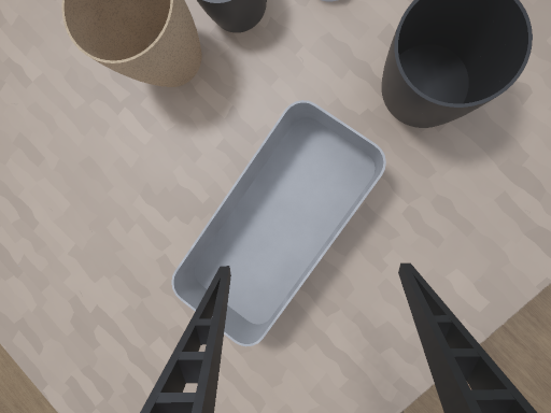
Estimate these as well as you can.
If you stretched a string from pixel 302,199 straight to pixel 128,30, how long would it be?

0.25m.

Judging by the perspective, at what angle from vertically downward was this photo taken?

8°.

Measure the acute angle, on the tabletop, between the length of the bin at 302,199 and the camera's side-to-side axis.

55°.

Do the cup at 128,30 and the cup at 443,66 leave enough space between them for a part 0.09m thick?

Yes.

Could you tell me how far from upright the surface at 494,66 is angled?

3°.

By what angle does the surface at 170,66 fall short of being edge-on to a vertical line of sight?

6°.

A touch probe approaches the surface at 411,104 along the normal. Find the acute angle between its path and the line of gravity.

89°.

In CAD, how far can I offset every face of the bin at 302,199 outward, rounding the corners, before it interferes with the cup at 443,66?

0.04m.

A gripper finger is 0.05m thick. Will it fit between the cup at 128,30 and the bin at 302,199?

Yes.

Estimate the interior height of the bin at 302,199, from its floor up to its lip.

0.05m.

